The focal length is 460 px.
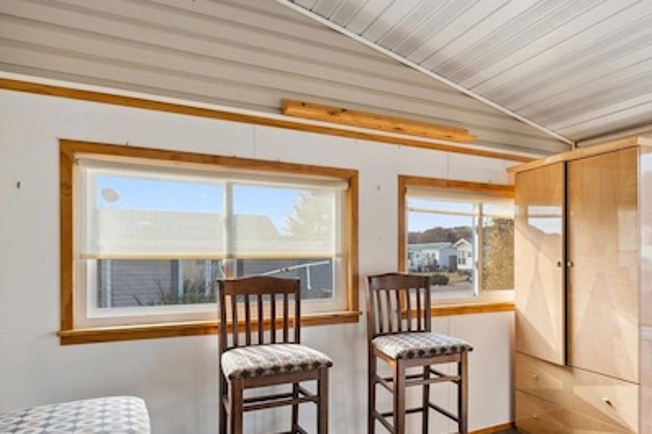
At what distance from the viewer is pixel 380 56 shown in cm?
309

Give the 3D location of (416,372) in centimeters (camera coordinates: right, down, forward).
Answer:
(63, 106, 298)

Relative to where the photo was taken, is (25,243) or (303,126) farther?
(303,126)

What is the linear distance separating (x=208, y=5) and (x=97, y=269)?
4.96 ft

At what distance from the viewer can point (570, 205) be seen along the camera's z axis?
2.82 metres

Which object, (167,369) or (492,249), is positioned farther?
(492,249)

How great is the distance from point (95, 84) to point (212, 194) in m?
0.72

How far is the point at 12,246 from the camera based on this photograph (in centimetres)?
234

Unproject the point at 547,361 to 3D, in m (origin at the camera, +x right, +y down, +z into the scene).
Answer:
(1.55, 1.00, 2.91)

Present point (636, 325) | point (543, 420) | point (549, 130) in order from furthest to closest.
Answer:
point (549, 130), point (543, 420), point (636, 325)

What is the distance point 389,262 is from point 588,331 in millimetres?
1351

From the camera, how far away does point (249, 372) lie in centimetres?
205

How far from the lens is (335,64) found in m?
2.97

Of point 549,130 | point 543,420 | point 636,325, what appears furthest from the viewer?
point 549,130

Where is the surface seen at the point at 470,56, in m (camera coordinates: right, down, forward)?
(0.94, -1.01, 2.91)

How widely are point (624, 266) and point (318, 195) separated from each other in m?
1.89

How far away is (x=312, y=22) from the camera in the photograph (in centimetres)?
294

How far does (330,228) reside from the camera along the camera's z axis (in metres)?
2.96

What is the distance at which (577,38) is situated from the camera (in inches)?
96.0

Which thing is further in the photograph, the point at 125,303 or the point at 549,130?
the point at 549,130

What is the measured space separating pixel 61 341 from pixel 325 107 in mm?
1832

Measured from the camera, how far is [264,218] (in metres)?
2.81

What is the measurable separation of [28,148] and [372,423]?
226cm
